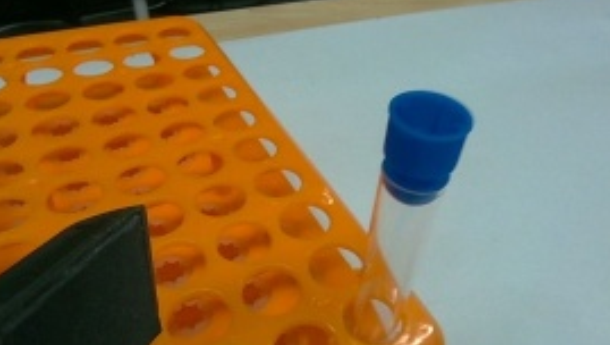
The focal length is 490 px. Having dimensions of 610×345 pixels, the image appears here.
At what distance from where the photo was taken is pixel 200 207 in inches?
7.05

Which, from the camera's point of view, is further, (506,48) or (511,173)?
(506,48)

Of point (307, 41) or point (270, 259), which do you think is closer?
point (270, 259)

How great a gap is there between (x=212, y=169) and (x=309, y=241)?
5.5 centimetres

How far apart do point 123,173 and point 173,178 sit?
0.019 metres

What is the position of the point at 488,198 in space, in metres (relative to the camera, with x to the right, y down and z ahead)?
(0.098, 0.014, 0.256)

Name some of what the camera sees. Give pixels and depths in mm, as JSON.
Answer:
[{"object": "blue cap", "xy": [427, 141], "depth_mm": 90}]

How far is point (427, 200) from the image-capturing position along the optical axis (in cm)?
10.4

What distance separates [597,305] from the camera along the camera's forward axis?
0.204m

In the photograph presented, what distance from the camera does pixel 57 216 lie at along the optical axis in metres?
0.173

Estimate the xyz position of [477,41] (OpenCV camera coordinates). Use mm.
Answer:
(142, -107, 401)

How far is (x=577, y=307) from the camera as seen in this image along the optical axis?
0.664 feet

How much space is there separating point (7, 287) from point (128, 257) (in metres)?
0.018

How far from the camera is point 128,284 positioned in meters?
0.079

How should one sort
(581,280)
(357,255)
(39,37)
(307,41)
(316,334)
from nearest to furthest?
(316,334), (357,255), (581,280), (39,37), (307,41)

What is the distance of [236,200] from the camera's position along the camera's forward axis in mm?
182

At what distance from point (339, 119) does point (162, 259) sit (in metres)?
0.174

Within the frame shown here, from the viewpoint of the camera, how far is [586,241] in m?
0.233
